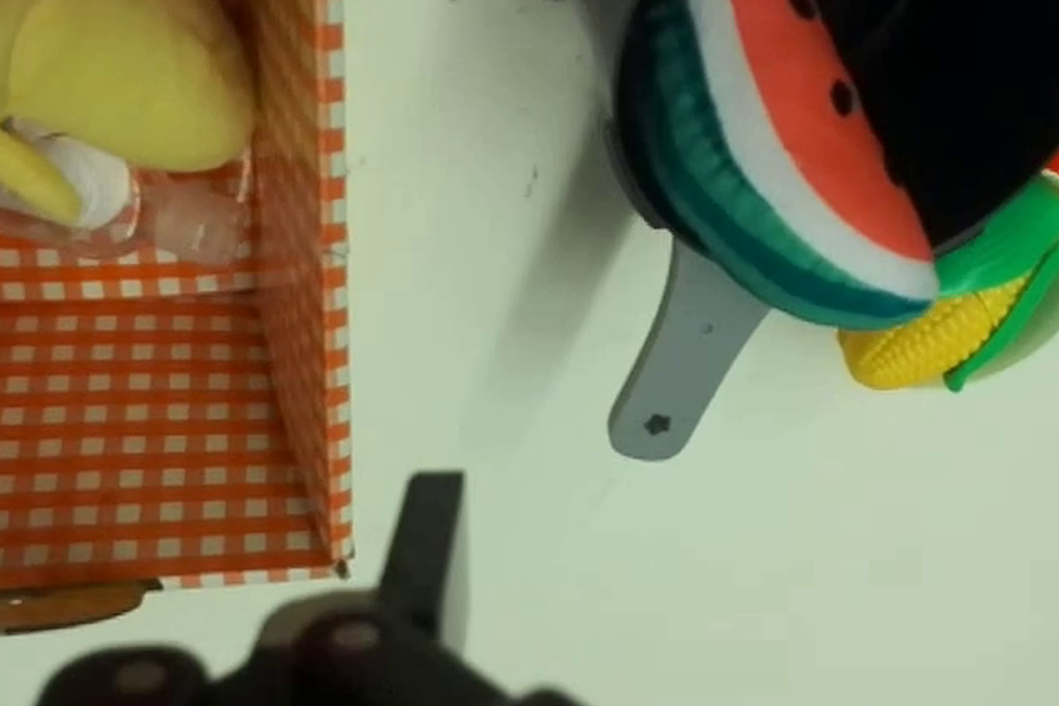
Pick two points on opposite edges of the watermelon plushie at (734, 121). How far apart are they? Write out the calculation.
True size ≈ 4.9 cm
Edges: (641, 153), (853, 82)
Size in pixels = sqrt((853 - 641)^2 + (153 - 82)^2) = 224 px
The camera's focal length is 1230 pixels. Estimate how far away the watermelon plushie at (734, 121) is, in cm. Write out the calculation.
Depth = focal length * true size / size in pixels = 1230 * 4.9 / 224 = 26.9 cm
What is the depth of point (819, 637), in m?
0.533
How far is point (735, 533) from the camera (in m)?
0.482
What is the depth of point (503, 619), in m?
0.487
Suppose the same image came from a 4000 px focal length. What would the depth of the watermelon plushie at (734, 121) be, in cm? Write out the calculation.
Depth = focal length * true size / size in pixels = 4000 * 4.9 / 224 = 87.5 cm
